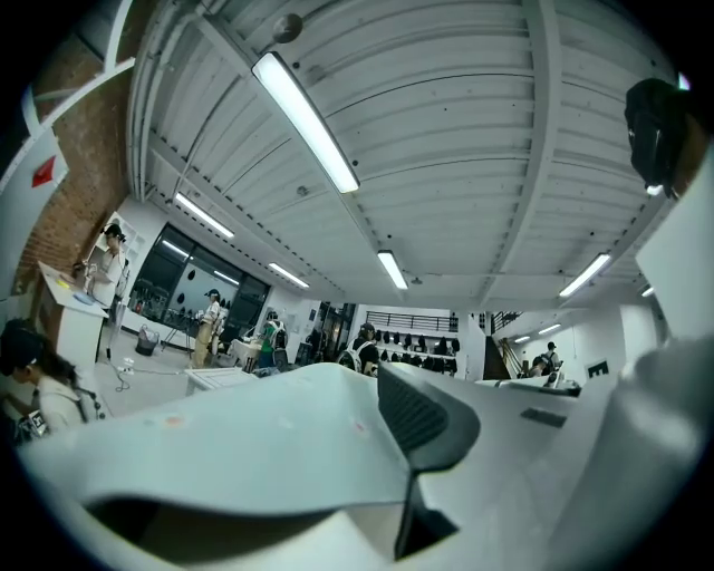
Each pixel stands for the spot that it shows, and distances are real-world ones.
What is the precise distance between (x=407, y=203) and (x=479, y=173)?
824 millimetres

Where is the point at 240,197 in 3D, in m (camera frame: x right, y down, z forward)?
(-1.831, -1.359, 2.142)

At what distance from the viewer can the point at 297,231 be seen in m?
2.756

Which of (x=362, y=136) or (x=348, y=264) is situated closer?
(x=362, y=136)

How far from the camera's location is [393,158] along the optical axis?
53.05 inches

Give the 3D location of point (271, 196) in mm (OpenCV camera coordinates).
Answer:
(-1220, -1251, 2075)

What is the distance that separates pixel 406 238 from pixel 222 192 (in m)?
2.989

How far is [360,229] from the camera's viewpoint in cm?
210.0

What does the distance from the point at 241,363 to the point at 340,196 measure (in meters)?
3.601

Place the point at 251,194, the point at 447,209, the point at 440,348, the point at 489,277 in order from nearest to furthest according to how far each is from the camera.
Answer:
the point at 447,209
the point at 251,194
the point at 489,277
the point at 440,348

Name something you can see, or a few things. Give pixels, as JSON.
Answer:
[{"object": "cloth", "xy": [245, 441]}]

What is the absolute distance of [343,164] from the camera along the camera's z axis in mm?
1132

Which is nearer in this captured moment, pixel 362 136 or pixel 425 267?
pixel 362 136

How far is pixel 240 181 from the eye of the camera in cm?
183.5

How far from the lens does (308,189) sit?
188.0 centimetres

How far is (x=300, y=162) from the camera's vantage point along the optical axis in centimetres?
153.4

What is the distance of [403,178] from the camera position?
1.519 metres

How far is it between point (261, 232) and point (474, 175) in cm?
331.3
